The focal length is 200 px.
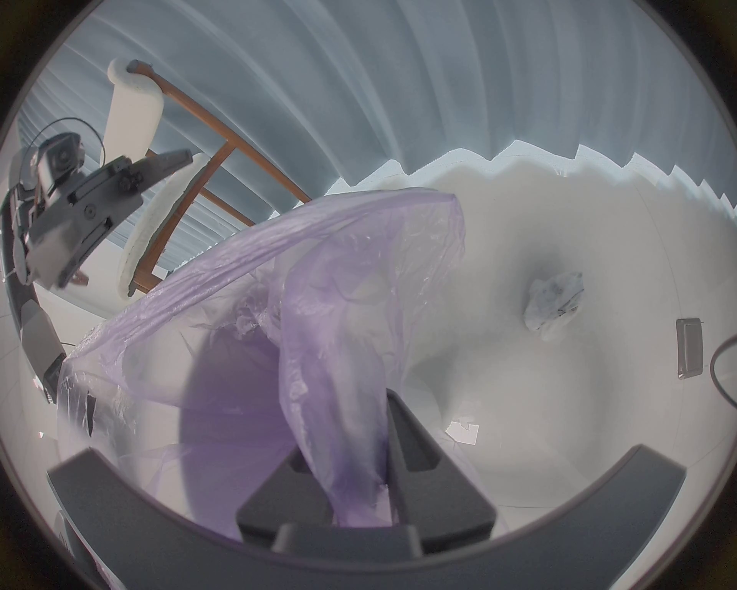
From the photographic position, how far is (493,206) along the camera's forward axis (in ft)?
1.30

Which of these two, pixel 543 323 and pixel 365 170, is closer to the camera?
pixel 543 323

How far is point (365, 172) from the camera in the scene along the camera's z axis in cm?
58.1

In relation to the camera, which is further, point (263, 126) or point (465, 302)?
point (263, 126)

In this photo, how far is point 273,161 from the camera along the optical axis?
528 mm

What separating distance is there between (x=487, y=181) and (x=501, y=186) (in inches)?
1.64

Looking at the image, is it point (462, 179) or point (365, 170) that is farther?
point (365, 170)

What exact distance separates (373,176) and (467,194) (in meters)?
0.32

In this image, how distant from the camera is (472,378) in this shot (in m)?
0.30

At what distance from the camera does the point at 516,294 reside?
12.39 inches

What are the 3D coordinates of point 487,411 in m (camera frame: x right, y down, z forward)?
(0.199, 0.191, 0.271)

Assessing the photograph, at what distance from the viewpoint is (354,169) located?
55.9 centimetres

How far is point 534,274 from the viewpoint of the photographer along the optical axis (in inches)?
12.11

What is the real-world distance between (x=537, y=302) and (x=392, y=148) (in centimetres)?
54.7

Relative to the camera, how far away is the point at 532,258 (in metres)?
0.32

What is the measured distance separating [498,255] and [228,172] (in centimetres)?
91.3

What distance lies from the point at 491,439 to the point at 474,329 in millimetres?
193

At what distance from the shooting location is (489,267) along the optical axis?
1.172ft

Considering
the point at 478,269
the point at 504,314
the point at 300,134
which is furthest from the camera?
the point at 300,134

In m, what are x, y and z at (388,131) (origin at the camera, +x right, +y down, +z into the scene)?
(0.052, -0.405, 0.404)

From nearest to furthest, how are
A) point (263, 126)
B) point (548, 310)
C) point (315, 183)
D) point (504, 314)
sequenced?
point (548, 310), point (504, 314), point (263, 126), point (315, 183)

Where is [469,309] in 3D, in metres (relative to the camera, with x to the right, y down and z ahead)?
(0.192, 0.024, 0.351)

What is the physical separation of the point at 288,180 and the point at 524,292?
63.9 centimetres
